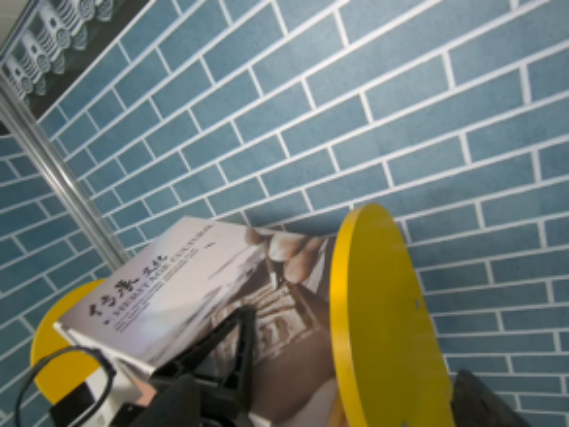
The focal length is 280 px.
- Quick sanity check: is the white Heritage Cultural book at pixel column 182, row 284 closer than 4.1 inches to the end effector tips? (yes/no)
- No
